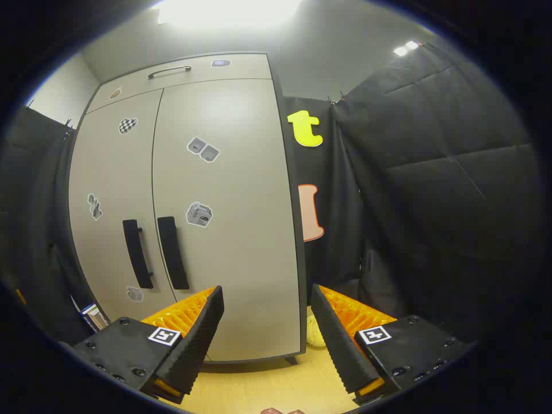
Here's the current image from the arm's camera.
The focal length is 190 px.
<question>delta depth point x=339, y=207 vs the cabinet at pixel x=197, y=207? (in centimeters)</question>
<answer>61.9 centimetres</answer>
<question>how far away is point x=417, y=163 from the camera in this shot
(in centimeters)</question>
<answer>50.4 centimetres</answer>
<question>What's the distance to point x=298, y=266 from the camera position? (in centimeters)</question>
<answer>30.1 centimetres</answer>
